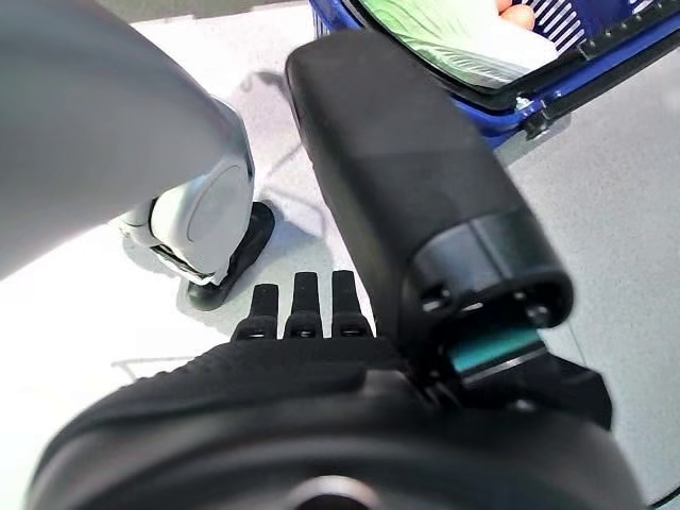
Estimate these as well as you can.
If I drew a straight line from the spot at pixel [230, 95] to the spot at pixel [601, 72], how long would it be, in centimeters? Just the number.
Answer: 51.4
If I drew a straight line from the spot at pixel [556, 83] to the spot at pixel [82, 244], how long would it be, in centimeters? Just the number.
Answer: 63.1
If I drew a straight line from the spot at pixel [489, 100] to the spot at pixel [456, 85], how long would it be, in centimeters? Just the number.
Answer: 2.6
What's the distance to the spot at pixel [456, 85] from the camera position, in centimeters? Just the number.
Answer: 22.5
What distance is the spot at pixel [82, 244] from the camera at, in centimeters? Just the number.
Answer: 50.4
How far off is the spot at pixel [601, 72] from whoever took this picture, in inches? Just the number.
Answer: 9.8
